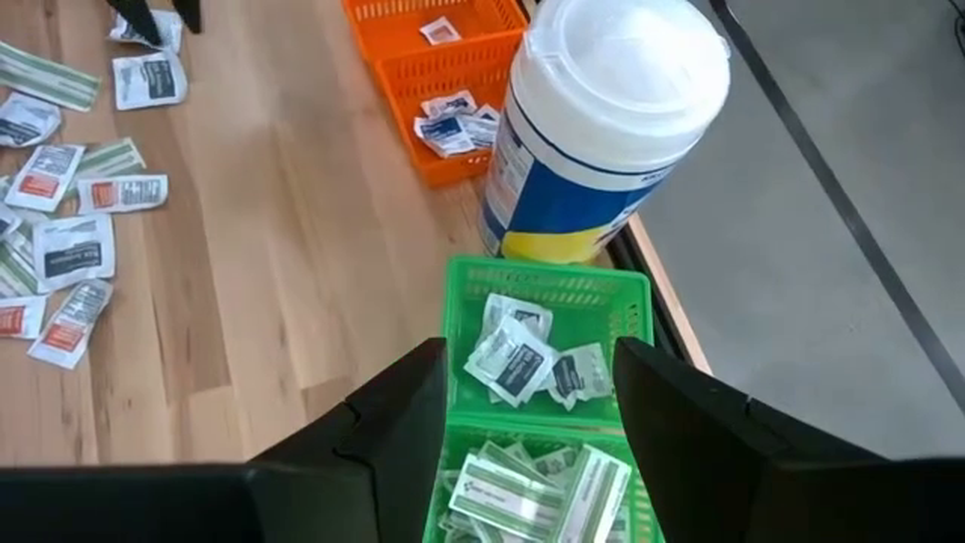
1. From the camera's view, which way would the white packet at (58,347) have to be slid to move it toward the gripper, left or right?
right
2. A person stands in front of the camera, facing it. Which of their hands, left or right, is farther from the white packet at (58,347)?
left
